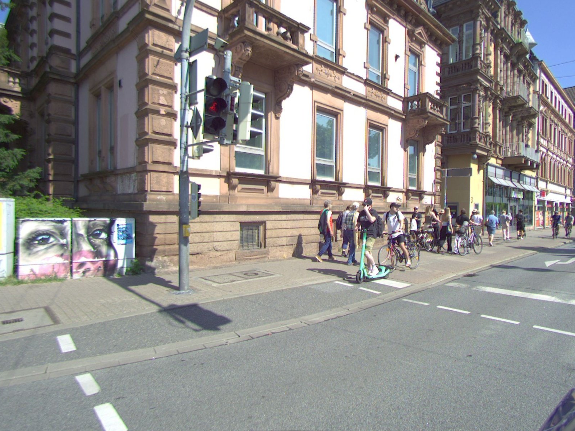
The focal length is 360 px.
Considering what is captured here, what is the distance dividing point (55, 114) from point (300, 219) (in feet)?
27.9

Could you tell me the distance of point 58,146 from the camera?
1166 centimetres

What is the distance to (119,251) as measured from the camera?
24.9 ft

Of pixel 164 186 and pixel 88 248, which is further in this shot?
pixel 164 186

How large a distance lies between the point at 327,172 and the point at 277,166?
2.99m

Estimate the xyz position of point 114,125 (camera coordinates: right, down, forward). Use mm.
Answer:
(-4492, -2248, 9389)

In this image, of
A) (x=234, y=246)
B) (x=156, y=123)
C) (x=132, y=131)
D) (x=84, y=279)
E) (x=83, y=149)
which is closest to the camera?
(x=84, y=279)

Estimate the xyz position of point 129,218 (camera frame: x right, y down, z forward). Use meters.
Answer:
(-3.72, 0.06, 8.55)

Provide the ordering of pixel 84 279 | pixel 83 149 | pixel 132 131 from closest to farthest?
pixel 84 279 → pixel 132 131 → pixel 83 149

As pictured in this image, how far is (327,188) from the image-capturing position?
39.9ft

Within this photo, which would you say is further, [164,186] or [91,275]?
[164,186]

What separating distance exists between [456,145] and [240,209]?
17.0 meters

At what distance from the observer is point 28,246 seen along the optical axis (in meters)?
6.71

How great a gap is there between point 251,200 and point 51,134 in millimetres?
7070

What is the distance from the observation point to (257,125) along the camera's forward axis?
5483mm

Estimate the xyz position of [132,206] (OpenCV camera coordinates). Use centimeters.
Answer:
(-349, -20, 815)

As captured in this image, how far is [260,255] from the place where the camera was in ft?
33.0

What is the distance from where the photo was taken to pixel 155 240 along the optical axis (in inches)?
314

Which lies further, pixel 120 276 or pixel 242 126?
pixel 120 276

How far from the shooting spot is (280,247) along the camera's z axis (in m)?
10.6

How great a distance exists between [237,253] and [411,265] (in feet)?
15.2

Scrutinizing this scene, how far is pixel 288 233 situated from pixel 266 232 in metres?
0.83

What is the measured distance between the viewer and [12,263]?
7058mm
